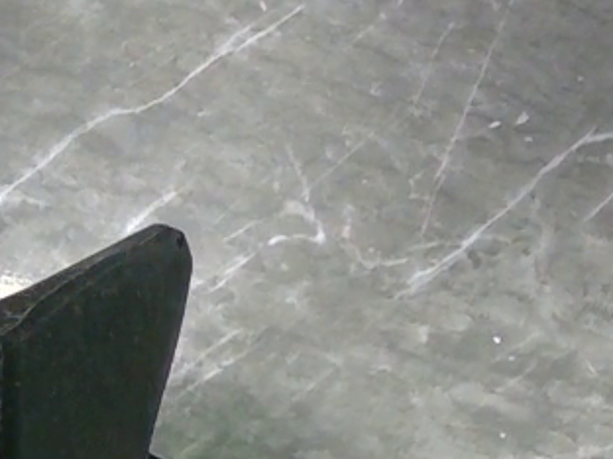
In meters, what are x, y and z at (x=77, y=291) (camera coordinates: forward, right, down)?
(0.117, -0.029, 0.008)

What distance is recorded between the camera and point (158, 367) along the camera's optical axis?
0.143m

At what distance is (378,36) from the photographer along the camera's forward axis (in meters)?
0.374

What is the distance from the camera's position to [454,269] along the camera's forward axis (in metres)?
0.385

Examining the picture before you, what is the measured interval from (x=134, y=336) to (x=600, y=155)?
29.7 centimetres

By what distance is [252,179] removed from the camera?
0.382 meters

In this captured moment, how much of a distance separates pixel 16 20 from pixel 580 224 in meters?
0.263

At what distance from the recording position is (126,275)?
0.129 m

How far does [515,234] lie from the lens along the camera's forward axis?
38.3 cm

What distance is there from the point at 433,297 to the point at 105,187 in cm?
15.1

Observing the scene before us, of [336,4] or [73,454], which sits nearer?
[73,454]

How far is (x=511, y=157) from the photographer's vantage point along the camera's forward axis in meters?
0.379

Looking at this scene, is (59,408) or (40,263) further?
(40,263)

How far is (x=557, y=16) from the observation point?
1.217ft

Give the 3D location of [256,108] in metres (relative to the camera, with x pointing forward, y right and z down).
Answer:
(0.379, -0.020, -0.053)

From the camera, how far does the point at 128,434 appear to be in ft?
0.433

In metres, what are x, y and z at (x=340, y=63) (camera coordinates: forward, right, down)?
(0.376, 0.016, -0.074)

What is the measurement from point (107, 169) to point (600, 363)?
239 millimetres

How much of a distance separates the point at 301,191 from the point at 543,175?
110mm

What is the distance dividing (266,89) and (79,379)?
0.900 ft
